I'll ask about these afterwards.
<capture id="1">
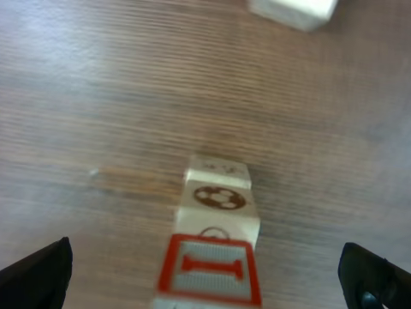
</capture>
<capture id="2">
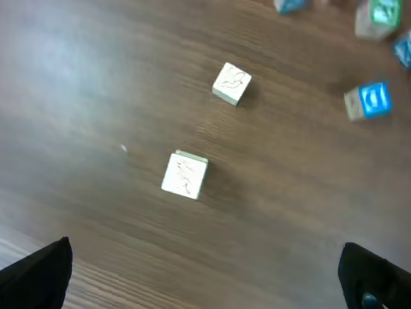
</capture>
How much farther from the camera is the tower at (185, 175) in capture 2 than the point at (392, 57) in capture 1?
0.088 m
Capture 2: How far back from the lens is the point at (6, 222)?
0.317 m
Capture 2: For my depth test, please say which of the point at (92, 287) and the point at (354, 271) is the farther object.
the point at (92, 287)
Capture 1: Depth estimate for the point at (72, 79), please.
0.148 m
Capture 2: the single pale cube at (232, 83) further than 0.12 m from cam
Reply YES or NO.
YES
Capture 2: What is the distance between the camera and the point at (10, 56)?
0.319 m
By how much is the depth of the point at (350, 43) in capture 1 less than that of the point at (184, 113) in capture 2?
0.179 m
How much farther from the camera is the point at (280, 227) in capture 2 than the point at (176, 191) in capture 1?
0.152 m
